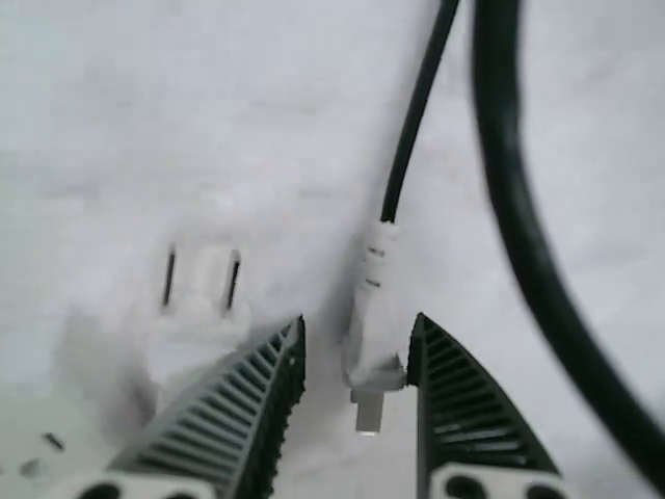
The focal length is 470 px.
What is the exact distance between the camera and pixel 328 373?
0.463ft

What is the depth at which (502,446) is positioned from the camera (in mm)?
85

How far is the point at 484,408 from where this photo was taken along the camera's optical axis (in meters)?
0.094

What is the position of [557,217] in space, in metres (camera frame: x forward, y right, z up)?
(0.137, 0.068, 0.007)

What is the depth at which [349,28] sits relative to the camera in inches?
3.70

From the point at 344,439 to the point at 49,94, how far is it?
0.422 feet

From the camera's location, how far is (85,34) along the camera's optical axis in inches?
3.25

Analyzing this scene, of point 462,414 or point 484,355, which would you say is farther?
point 484,355

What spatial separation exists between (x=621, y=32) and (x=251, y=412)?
12.2 centimetres

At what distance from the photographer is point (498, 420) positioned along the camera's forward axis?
9.1cm

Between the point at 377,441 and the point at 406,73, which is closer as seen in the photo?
the point at 406,73

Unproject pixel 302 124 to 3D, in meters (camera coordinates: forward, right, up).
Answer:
(0.101, -0.004, 0.025)

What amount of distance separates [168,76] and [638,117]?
119 mm

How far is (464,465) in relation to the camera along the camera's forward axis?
0.267 feet

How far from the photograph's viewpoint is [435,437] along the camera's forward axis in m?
0.088

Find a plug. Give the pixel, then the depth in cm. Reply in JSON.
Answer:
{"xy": [370, 348], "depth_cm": 11.9}

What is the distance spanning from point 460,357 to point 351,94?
0.211ft

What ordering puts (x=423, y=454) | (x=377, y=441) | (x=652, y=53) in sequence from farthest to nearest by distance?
(x=377, y=441) → (x=652, y=53) → (x=423, y=454)
